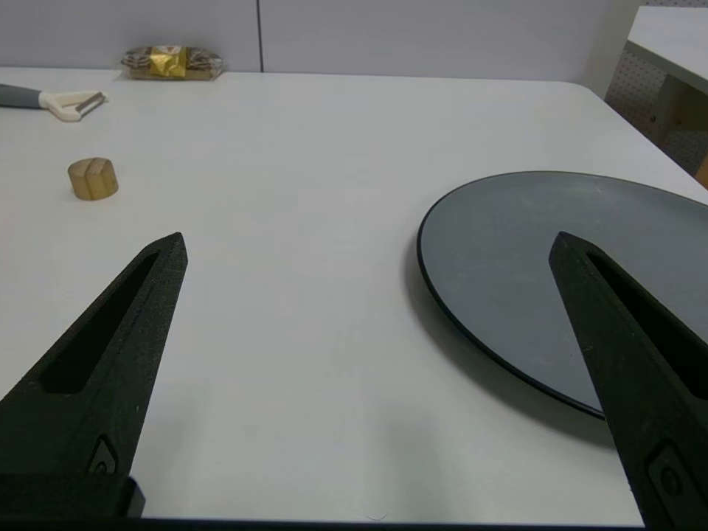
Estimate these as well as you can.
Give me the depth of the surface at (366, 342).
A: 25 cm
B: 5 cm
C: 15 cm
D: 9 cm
A
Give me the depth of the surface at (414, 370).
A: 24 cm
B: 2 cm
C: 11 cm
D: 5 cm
A
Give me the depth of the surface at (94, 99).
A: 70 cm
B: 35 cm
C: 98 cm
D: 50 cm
D
